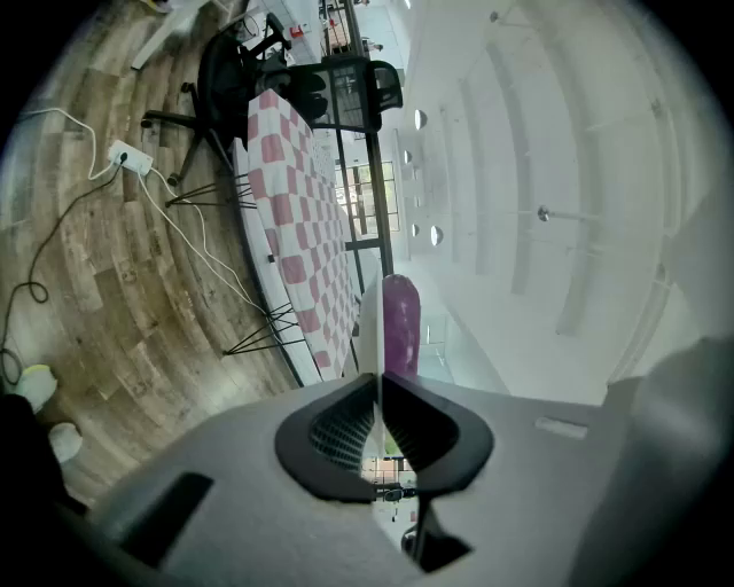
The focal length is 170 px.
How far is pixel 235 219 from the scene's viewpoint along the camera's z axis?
3.442ft

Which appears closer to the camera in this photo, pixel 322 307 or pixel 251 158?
pixel 251 158

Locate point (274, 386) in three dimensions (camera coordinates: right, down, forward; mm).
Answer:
(-859, 858, 1329)

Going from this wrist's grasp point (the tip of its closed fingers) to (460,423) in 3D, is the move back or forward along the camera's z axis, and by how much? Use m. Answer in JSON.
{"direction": "back", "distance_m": 0.058}

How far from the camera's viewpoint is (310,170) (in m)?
0.606

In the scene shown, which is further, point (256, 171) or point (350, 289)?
point (350, 289)

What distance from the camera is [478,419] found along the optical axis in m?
0.052

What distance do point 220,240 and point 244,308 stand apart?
0.522 meters

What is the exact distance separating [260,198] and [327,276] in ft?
1.310

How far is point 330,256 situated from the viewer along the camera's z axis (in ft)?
2.670

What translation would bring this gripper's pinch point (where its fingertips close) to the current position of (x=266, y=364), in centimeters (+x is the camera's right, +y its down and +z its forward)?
(-88.5, 56.0, 117.0)

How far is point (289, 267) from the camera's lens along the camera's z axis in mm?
520

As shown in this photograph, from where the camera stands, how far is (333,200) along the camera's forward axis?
0.899 meters

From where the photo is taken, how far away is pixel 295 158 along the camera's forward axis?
1.587 ft

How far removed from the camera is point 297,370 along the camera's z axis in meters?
1.593

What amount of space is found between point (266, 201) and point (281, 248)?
5.97 inches

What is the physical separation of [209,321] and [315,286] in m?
0.836

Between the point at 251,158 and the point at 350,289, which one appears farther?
the point at 350,289

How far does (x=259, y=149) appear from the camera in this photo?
37.3 cm

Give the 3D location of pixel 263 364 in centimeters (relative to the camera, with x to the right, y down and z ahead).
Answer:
(-88.7, 60.0, 124.4)

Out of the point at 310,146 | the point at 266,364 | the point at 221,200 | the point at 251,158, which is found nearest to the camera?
the point at 251,158

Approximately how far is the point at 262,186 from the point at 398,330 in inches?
22.30

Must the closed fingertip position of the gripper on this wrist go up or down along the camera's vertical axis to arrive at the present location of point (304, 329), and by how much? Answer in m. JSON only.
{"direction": "down", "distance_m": 0.082}

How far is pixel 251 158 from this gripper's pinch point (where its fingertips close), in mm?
638

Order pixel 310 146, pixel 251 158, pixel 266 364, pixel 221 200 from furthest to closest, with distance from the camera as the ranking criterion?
pixel 266 364 > pixel 221 200 > pixel 310 146 > pixel 251 158

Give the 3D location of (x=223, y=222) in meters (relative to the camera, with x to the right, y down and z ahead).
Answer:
(-1.015, -0.476, 0.938)

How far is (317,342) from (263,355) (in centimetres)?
102.0
